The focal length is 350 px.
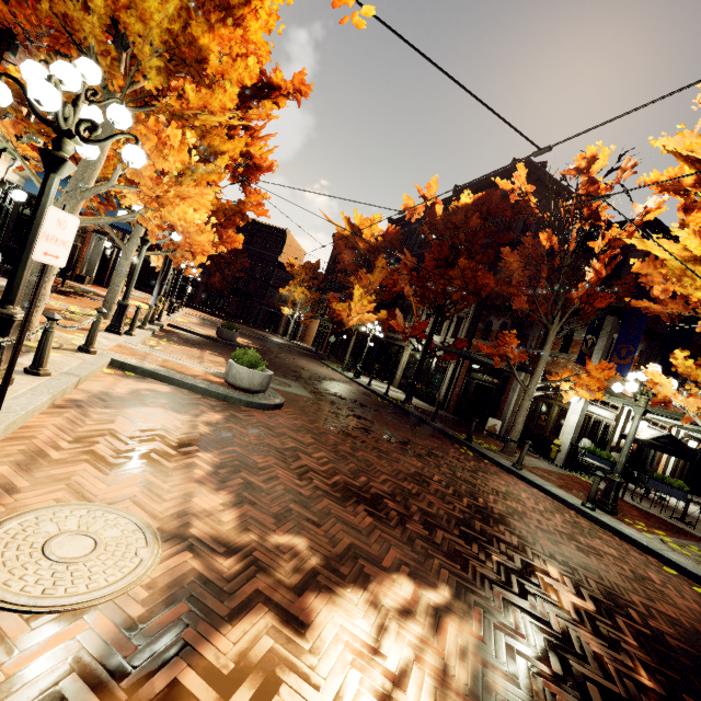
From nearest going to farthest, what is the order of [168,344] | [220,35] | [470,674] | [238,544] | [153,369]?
[470,674], [238,544], [220,35], [153,369], [168,344]

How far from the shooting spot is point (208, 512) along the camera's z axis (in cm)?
321

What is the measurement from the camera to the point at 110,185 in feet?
18.8

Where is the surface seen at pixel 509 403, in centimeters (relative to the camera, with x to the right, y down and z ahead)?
(723, 241, 1590)

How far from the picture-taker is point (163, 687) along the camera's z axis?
5.57 ft

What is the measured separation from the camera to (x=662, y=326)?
14211 millimetres

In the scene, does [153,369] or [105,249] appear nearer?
[153,369]

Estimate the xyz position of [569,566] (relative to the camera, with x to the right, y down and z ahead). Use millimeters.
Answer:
(2981, 2951, 4781)

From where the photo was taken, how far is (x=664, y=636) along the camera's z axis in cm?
381

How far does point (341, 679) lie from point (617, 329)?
15.5 metres

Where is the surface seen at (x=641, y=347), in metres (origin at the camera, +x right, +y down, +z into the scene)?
(11.71, -0.11, 14.12)

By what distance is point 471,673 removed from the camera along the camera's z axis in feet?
7.96

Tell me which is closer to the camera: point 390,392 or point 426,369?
point 390,392

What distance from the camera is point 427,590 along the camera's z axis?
10.4 feet

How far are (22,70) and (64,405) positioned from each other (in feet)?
11.8

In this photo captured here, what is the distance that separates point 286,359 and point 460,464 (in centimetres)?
1255

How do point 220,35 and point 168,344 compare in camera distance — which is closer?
point 220,35

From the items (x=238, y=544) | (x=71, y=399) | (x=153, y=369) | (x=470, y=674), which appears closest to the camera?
(x=470, y=674)

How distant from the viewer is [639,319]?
1241 centimetres

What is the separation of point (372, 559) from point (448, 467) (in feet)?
16.6

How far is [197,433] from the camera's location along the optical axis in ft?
16.1

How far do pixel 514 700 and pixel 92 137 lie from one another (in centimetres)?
690

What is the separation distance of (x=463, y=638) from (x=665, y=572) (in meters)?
5.69
